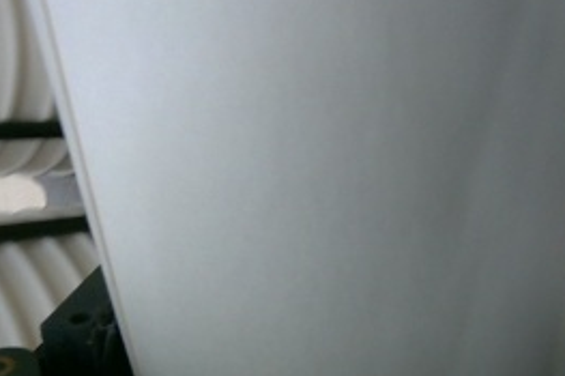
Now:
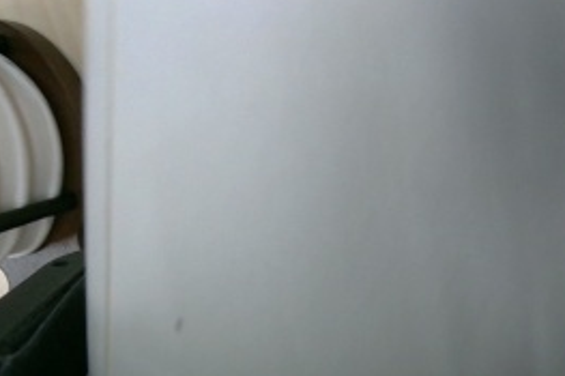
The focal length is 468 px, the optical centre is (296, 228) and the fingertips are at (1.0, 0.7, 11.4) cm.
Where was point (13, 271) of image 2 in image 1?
[53, 191]
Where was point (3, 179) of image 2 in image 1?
[29, 88]
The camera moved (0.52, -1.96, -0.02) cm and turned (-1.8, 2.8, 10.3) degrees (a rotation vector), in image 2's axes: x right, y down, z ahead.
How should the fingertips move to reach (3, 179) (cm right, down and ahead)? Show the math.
In image 1: (29, 88)
Lens distortion: small
Corrected for the turn = (29, 88) rotated by (1.8, -2.8, -10.3) degrees = (-28, 122)
Parallax in y = 122 - 179 = -57 px
Pixels from centre = 122 - 228 = -106 px
Depth = (focal length * move down - pixels from centre * move ahead) / parallax = (468 * (-1.96) - (-106) * (-0.02)) / (-57) = (-917.28 - 2.12) / (-57) = -919.4 / (-57) = 16.1 cm
Right of the camera = (x - centre x) * depth / focal length = (3 - 296) * 16.1 / 468 = -10.1 cm
Down from the camera = (y - centre y) * depth / focal length = (179 - 228) * 16.1 / 468 = -1.7 cm
From the fingertips = (right, down, depth) - fingertips = (-10.1, -1.7, 16.1) - (1.0, 0.7, 11.4) = (-11.1, -2.4, 4.7) cm
Is that point where the fingertips would close? no
